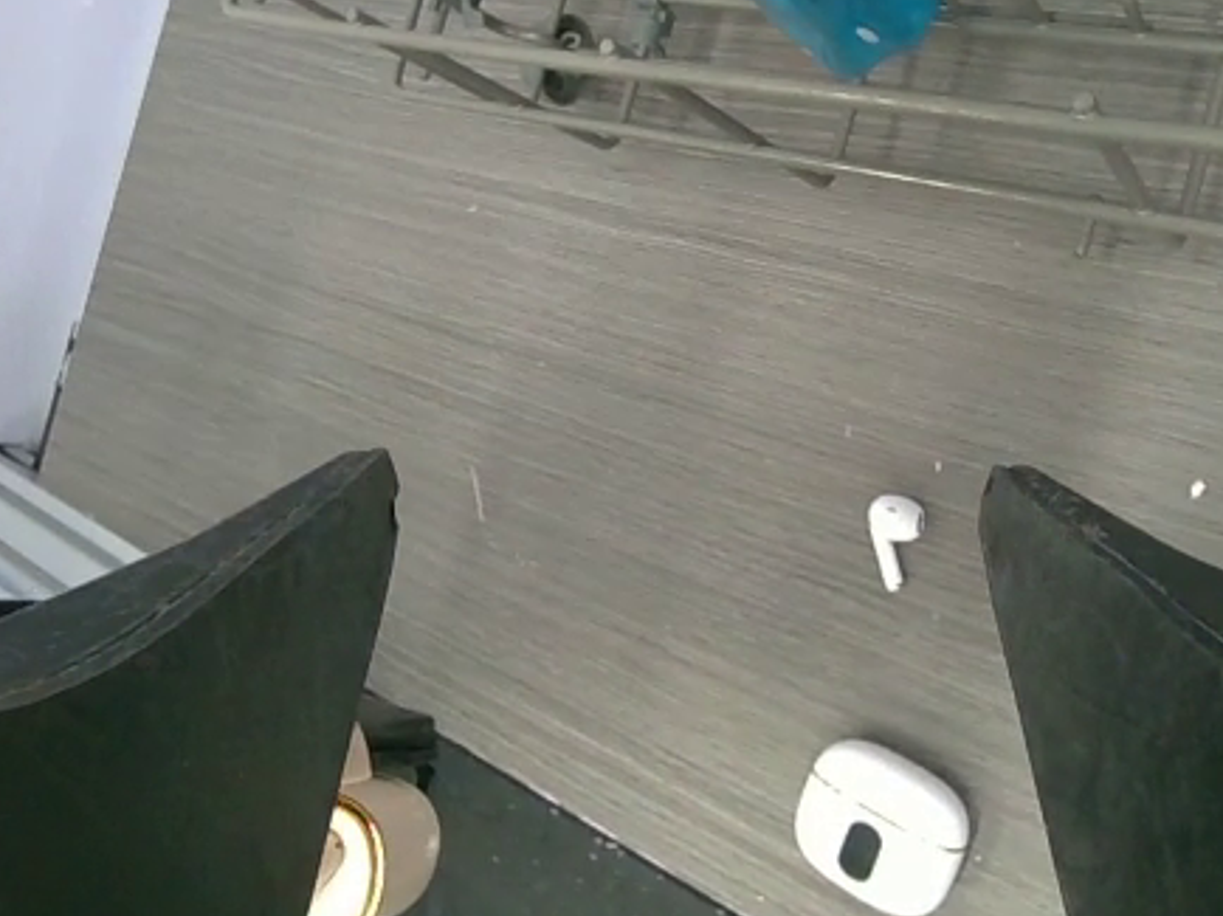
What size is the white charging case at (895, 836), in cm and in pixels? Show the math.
Real size ≈ 5.2 cm
Opposite edges: (805, 787), (958, 871)
Size in the image = √((958 − 805)² + (871 − 787)²) = 175 px
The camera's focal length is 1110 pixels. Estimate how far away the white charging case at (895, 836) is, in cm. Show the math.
Distance = focal length × real size ÷ size in the image = 1110 × 5.2 ÷ 175 = 33.0 cm
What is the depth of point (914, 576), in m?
0.366
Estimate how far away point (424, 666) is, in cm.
46.5
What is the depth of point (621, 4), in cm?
45.3
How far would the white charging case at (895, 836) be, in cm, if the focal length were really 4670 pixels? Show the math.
Distance = focal length × real size ÷ size in the image = 4670 × 5.2 ÷ 175 = 138.8 cm
